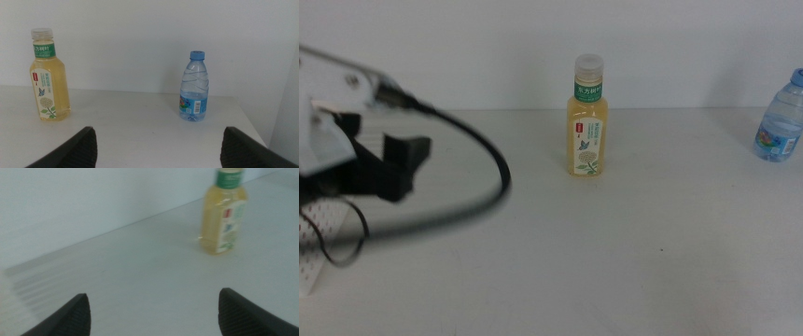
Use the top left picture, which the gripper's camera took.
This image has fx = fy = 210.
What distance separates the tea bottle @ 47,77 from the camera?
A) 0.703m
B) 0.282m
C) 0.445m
C)

